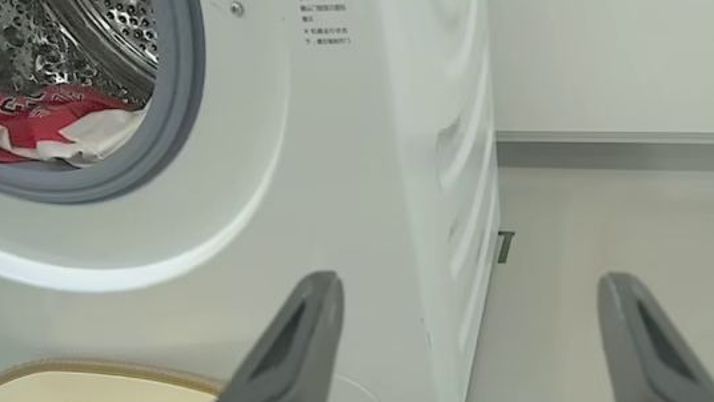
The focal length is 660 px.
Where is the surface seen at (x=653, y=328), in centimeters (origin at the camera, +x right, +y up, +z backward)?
(4.7, -2.0, -9.8)

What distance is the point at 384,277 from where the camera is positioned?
48.7 cm

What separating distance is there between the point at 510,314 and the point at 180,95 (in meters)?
0.48

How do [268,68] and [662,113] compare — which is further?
[662,113]

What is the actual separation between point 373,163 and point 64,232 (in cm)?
28.8

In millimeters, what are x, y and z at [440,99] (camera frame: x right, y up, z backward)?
(67, 81, -534)

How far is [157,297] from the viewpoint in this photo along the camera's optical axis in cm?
55.8

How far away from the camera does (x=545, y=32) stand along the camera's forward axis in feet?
3.07

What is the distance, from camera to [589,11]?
0.90m

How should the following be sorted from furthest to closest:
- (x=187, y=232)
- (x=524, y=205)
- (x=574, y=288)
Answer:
1. (x=524, y=205)
2. (x=574, y=288)
3. (x=187, y=232)

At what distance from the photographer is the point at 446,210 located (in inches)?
22.18

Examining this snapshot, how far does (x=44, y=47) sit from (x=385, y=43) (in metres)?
0.42

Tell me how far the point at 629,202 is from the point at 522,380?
41.8cm

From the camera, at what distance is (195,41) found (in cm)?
45.6

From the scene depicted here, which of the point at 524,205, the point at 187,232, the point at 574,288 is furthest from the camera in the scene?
the point at 524,205

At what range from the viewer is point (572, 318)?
2.448ft

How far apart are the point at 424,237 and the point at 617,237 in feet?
1.66

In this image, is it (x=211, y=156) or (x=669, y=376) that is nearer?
(x=669, y=376)

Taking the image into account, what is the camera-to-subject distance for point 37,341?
2.064 ft

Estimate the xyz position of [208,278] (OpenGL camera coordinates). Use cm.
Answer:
(-11.6, -6.2, -53.3)

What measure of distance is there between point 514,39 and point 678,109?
0.859 feet

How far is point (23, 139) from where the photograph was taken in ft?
1.94

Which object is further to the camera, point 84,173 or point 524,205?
point 524,205
